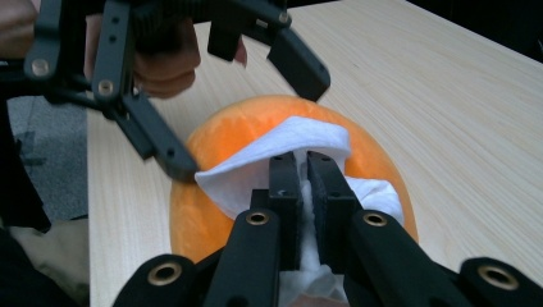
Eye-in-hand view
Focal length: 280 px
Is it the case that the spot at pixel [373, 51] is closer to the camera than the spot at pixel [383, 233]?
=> no
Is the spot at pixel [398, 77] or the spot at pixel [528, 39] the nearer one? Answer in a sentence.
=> I'd say the spot at pixel [398, 77].
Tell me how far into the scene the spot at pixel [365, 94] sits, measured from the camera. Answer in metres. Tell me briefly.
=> Around 0.343m.
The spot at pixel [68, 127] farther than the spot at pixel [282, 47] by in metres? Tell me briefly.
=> Approximately 1.124m.
